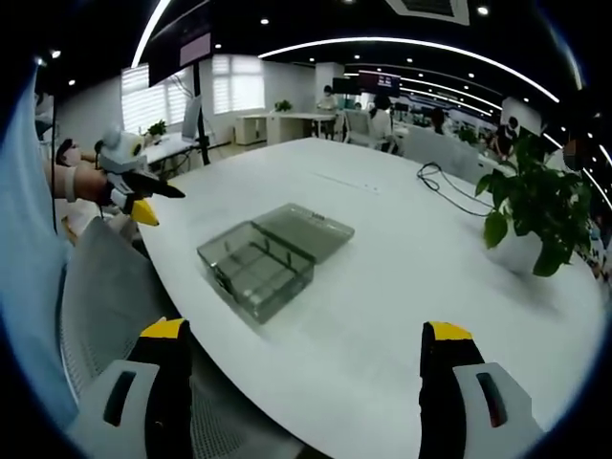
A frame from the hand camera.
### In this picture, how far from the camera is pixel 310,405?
Looks like 6.3 in.

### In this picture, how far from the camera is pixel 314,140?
Looks like 48.9 in.

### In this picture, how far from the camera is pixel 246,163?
Looks like 32.2 in.

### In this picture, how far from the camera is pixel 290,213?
Looks like 16.7 in.

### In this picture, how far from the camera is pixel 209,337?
Looks like 8.8 in.

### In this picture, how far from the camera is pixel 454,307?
Looks like 9.9 in.

